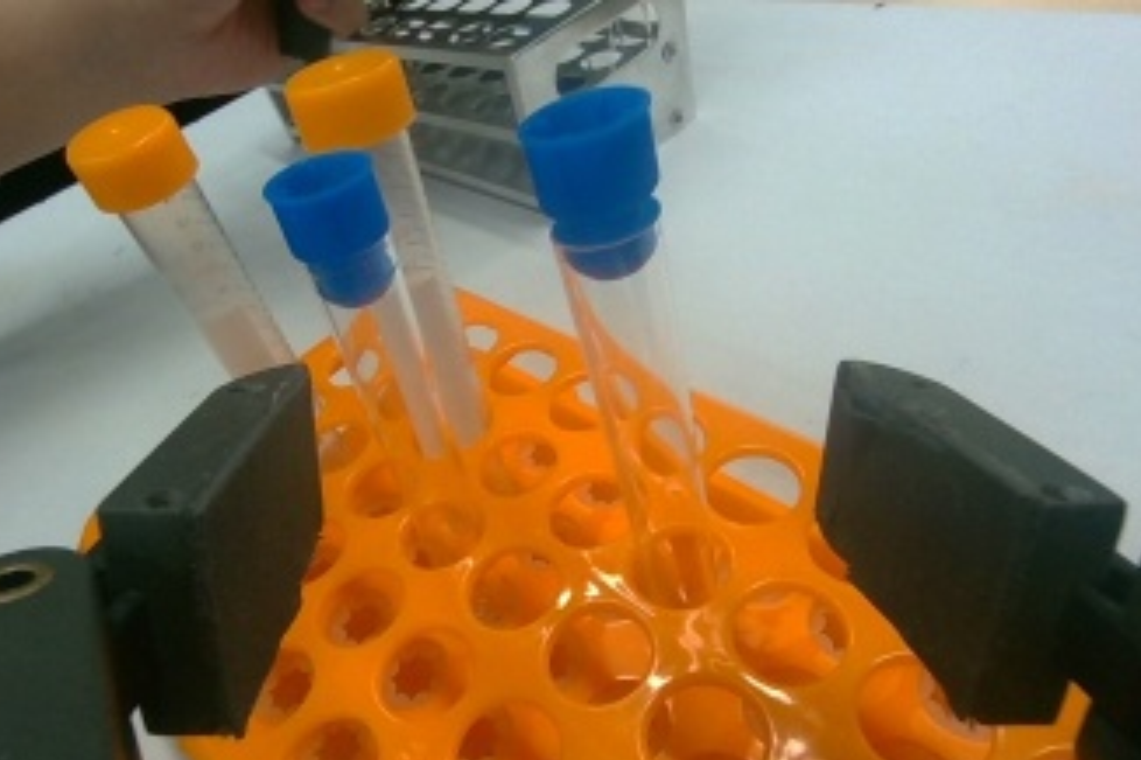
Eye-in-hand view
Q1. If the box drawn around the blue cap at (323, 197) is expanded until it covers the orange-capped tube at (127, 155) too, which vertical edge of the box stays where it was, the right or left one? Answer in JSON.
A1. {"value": "right"}

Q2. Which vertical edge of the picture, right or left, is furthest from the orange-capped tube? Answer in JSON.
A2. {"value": "right"}

